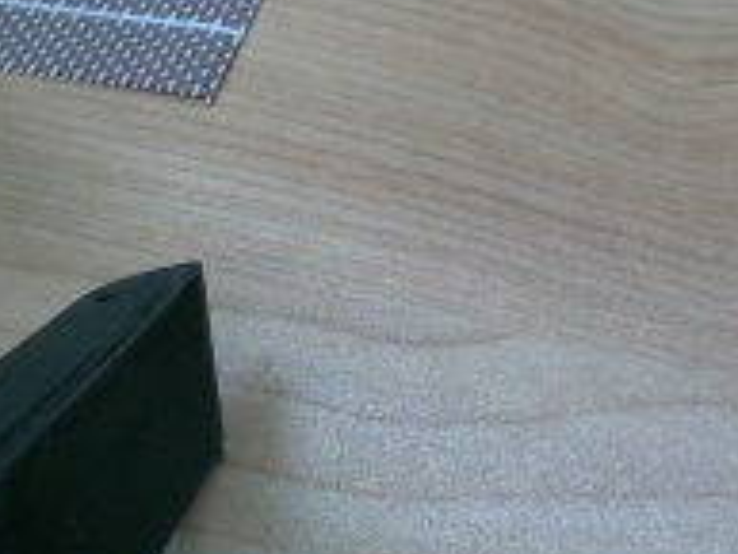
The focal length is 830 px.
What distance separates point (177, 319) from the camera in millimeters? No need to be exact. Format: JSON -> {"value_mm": 80}
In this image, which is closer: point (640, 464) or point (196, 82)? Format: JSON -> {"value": "point (640, 464)"}
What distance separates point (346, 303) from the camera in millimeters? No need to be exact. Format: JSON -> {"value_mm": 109}
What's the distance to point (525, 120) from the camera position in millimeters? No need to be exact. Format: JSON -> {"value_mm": 116}
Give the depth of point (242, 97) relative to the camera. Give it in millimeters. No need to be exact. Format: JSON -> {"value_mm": 126}
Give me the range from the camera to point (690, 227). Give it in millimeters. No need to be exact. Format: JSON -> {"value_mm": 105}
